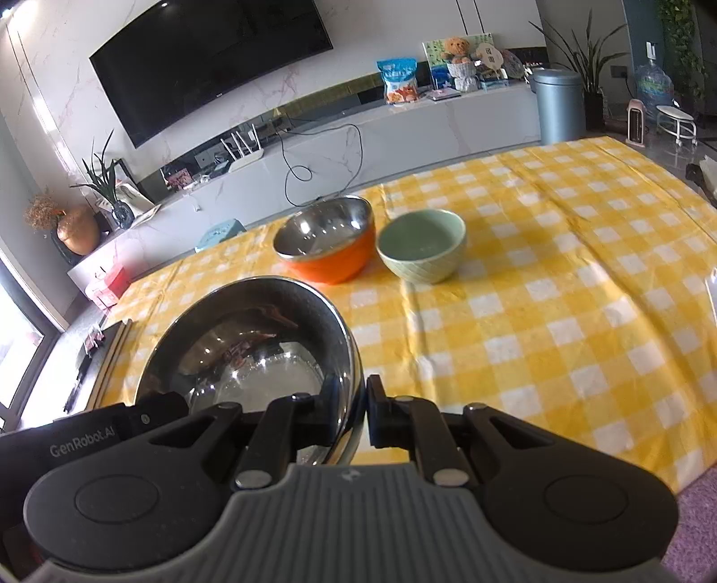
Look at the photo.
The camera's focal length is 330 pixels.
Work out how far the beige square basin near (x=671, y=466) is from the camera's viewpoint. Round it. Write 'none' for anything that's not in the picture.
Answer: none
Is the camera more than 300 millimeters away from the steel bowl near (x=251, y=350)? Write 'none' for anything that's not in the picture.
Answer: no
